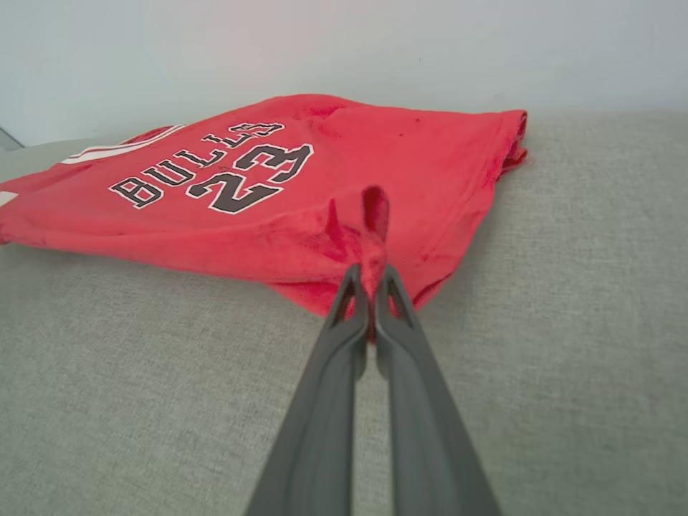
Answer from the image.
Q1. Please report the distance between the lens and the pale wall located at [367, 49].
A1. 16.0 in.

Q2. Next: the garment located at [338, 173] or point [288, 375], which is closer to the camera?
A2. Point [288, 375].

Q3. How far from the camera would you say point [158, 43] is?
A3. 18.9 in.

